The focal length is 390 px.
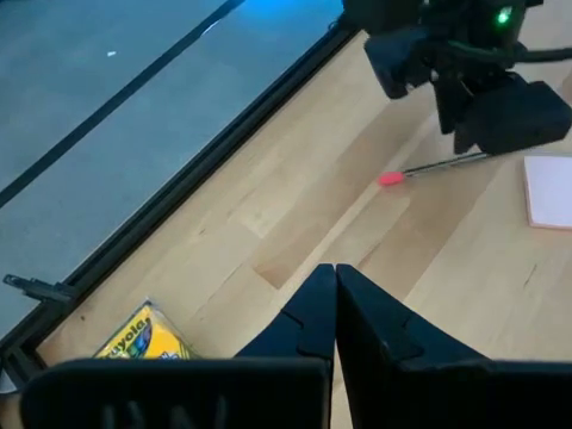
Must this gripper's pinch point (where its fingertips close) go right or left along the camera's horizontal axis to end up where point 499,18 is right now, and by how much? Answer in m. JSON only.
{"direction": "right", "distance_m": 0.133}

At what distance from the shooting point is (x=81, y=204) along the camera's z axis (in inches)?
57.11

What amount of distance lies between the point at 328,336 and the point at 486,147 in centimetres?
25.3

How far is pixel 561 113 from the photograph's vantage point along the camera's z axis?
25.2cm

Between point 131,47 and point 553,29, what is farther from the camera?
point 131,47

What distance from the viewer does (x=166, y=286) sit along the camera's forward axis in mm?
382

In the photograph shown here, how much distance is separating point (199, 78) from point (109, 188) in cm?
62.5

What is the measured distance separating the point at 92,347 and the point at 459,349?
384 millimetres

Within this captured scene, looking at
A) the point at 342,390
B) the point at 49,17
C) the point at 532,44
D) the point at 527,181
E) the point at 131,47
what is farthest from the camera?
the point at 49,17

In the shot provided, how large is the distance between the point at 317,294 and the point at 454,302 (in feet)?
0.965

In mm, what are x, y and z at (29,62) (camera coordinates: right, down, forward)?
(-1250, -741, 1914)

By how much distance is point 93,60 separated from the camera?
1.857 m

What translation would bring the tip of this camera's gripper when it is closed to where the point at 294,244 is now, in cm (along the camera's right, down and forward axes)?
(-0.5, 1.0, 27.2)

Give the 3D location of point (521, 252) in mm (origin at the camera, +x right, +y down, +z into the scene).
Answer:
(216, 34, 344)

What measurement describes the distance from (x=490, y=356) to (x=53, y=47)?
231.4cm

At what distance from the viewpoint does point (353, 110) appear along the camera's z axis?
447mm

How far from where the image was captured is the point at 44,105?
175.1cm

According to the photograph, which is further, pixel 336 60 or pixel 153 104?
pixel 153 104

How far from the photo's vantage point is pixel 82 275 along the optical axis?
385mm

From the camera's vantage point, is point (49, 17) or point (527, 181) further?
point (49, 17)

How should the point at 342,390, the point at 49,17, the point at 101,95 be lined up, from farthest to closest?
1. the point at 49,17
2. the point at 101,95
3. the point at 342,390

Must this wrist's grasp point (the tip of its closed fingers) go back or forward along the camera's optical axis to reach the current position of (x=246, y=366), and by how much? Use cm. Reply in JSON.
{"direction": "back", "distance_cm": 7.5}

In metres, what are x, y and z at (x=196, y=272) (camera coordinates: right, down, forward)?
(-0.088, 0.057, 0.384)

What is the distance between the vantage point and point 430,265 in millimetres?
352

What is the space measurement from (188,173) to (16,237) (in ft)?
4.373

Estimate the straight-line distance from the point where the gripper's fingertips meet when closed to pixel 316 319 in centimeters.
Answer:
3.8

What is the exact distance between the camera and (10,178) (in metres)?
1.571
